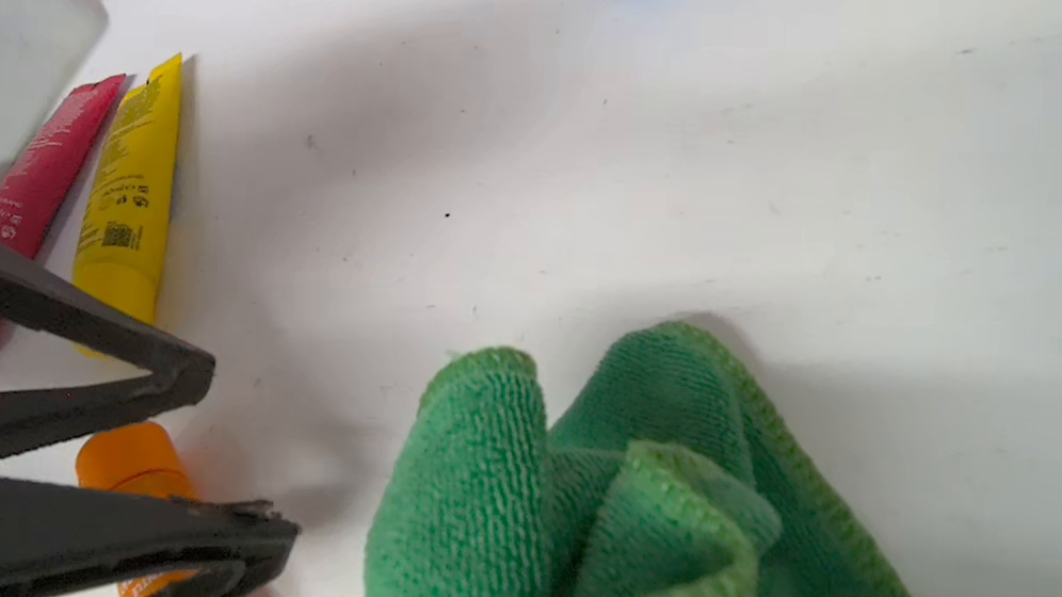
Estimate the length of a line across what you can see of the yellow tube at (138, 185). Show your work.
Actual span: about 2.9 cm
Endpoints: (93, 178), (170, 190)
Apparent span = sqrt((170 - 93)^2 + (190 - 178)^2) = 78 px
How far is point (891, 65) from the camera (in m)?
0.157
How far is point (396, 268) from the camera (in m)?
0.201
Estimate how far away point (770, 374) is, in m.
0.148
